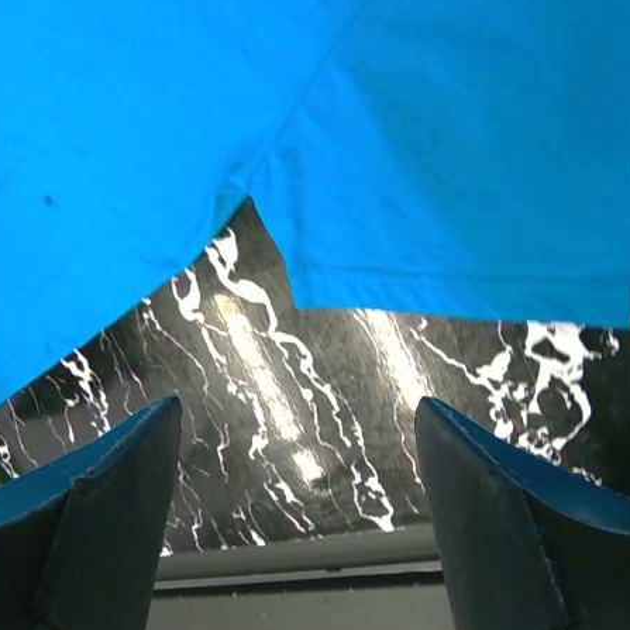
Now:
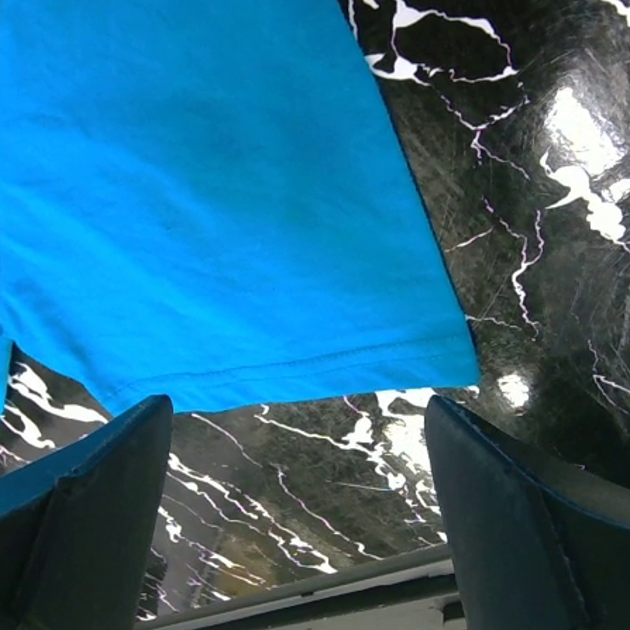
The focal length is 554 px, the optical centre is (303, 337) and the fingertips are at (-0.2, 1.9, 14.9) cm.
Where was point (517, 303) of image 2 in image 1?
out of view
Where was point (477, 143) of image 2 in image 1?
out of view
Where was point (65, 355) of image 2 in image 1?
[288, 222]
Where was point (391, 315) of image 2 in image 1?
[576, 251]
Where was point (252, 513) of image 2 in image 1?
[348, 439]
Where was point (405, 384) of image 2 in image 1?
[564, 316]
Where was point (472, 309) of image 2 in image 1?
out of view
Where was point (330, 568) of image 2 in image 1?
[388, 524]
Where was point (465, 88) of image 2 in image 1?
out of view
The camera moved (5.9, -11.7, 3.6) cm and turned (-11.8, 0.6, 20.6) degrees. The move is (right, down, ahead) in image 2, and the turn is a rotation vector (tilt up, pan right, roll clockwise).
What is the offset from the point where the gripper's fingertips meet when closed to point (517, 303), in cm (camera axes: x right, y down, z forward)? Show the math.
Match in image 1: out of view, so can't triangulate
Estimated depth ≈ 18.0 cm
Right of the camera = (x - centre x) * depth / focal length = (517 - 303) * 18.0 / 554 = 7.0 cm
Down from the camera = (y - centre y) * depth / focal length = (303 - 337) * 18.0 / 554 = -1.1 cm
Offset = (right, down, depth) - fingertips = (7.0, -1.1, 18.0) - (-0.2, 1.9, 14.9) = (7.2, -3.0, 3.1) cm
Would the fingertips close on that exact spot? no
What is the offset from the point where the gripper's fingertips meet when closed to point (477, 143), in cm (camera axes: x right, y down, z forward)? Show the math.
Match in image 1: out of view, so can't triangulate
Estimated depth ≈ 15.0 cm
Right of the camera = (x - centre x) * depth / focal length = (477 - 303) * 15.0 / 554 = 4.7 cm
Down from the camera = (y - centre y) * depth / focal length = (143 - 337) * 15.0 / 554 = -5.3 cm
Offset = (right, down, depth) - fingertips = (4.7, -5.3, 15.0) - (-0.2, 1.9, 14.9) = (4.9, -7.2, 0.1) cm
Would the fingertips close on that exact spot? no
